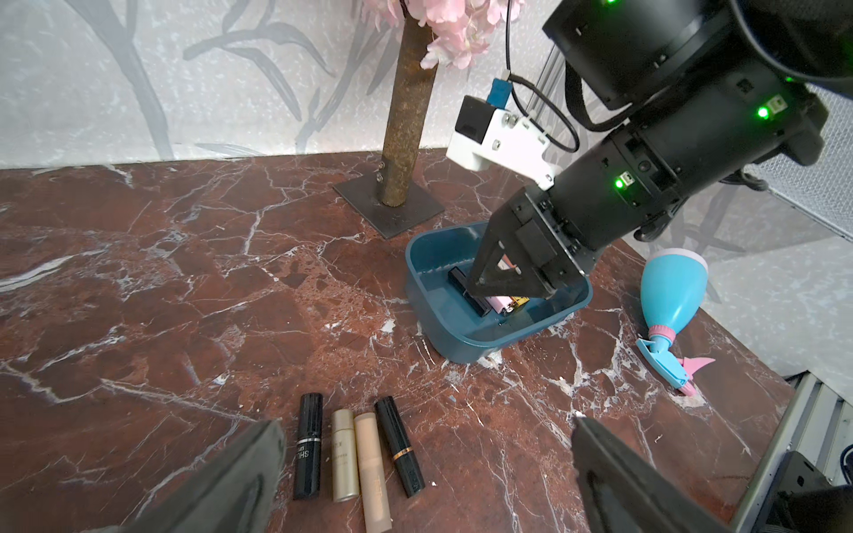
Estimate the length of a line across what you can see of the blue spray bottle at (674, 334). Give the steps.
Physical size ≈ 21.0 cm
Edge pixels: (668, 249), (678, 389)
Apparent size = sqrt((678 - 668)^2 + (389 - 249)^2) = 140 px
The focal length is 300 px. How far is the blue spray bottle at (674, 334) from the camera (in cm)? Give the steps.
Depth = focal length * physical size / apparent size = 300 * 21.0 / 140 = 45.0 cm
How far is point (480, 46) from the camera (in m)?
0.332
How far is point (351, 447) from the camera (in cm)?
26.0
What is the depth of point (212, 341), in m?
0.303
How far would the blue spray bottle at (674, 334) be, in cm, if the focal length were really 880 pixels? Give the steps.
Depth = focal length * physical size / apparent size = 880 * 21.0 / 140 = 132.0 cm
